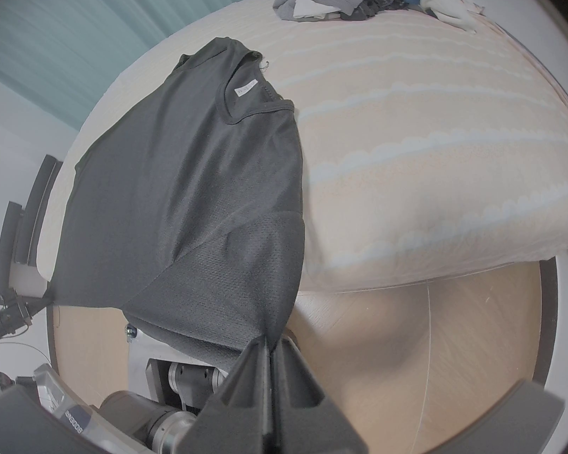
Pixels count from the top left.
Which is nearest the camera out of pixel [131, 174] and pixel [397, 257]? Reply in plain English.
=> Comparing how far pixel [131, 174] and pixel [397, 257] are from the camera, the nearer is pixel [397, 257].
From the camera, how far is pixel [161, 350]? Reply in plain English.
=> The scene depth at pixel [161, 350] is 29.9 cm.
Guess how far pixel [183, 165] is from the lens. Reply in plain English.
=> The camera sees pixel [183, 165] at a depth of 18.5 cm.
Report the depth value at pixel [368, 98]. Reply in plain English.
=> Pixel [368, 98] is at a depth of 16.2 cm.
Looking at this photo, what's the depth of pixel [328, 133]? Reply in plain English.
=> In this image, the depth of pixel [328, 133] is roughly 15.9 cm.
